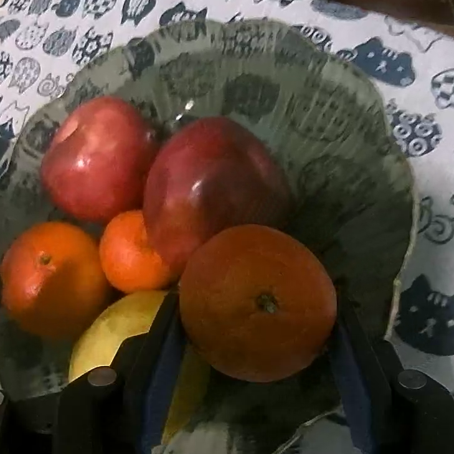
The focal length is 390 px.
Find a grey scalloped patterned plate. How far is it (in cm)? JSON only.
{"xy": [307, 103], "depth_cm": 21.9}
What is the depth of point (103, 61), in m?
0.240
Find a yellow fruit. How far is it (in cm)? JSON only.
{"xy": [131, 317], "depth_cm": 14.8}
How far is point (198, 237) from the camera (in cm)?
15.3
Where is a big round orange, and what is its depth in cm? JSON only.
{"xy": [258, 300], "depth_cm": 9.5}
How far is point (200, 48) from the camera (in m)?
0.253
